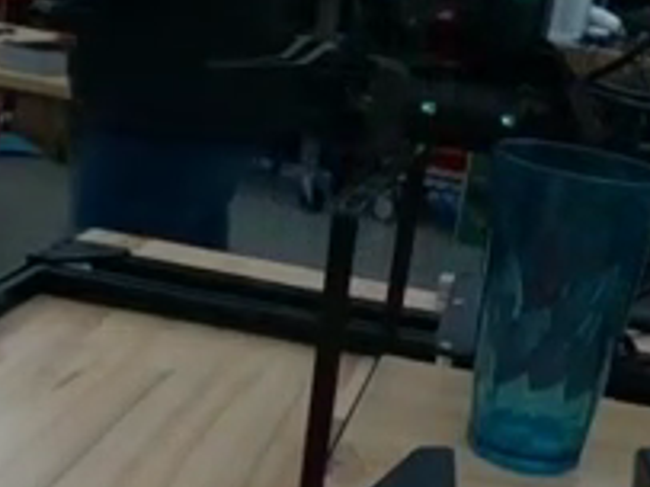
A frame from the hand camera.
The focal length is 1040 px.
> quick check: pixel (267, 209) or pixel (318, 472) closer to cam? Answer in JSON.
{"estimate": "pixel (318, 472)"}
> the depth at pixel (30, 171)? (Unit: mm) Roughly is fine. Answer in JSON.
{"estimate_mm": 4231}
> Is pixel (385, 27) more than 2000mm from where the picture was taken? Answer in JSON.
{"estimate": false}
